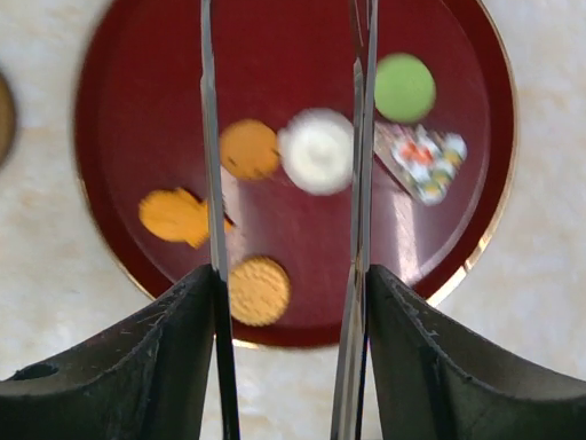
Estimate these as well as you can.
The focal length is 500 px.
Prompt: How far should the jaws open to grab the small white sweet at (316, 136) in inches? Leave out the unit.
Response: 1.9

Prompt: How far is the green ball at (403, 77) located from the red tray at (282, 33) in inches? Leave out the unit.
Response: 3.6

